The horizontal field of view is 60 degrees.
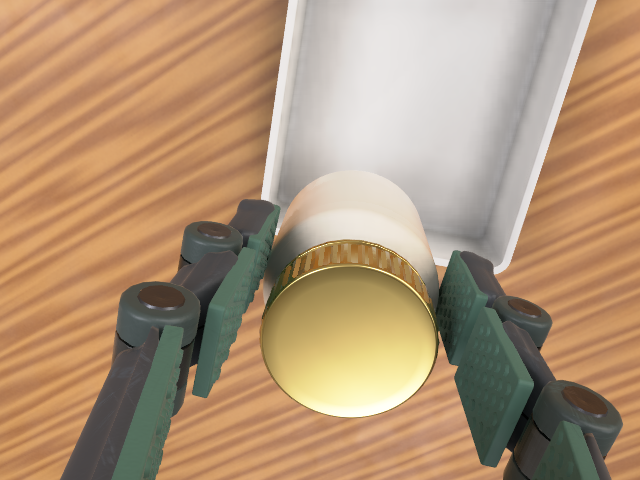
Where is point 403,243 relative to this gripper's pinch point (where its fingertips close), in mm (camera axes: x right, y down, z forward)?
(14, -13, 4)

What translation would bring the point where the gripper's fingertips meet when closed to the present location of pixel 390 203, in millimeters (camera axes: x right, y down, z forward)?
(13, -27, 23)

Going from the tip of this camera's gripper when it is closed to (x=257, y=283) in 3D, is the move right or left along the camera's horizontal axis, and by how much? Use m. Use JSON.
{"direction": "left", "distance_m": 0.031}

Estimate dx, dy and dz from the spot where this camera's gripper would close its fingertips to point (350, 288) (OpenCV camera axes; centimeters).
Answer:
(-0.3, -0.1, -2.0)

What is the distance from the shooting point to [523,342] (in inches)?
5.28

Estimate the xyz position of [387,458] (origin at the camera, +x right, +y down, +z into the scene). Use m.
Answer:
(0.083, 0.269, 0.679)

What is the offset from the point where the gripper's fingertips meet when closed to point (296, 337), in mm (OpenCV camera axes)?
(-18, 14, -13)

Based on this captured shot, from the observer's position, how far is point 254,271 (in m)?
0.156

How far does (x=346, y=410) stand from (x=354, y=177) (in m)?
0.090

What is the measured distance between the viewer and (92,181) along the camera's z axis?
22.59 inches

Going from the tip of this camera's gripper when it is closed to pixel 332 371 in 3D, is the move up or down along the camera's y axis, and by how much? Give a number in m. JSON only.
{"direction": "down", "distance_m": 0.024}

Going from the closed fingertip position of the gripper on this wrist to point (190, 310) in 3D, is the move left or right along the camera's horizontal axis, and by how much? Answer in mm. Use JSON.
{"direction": "left", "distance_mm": 37}

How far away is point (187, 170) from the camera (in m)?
0.563

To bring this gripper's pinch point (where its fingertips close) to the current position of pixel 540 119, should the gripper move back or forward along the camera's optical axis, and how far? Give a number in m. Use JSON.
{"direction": "forward", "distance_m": 0.294}

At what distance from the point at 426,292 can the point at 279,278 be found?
4.3 centimetres

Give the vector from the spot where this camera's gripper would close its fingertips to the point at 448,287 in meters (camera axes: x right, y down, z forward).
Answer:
(0.030, 0.001, 0.010)

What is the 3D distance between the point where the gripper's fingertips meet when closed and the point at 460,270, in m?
0.033

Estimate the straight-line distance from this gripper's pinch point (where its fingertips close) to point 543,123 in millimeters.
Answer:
351

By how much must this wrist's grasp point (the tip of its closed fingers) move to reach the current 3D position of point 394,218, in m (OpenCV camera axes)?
(0.012, -0.021, 0.009)
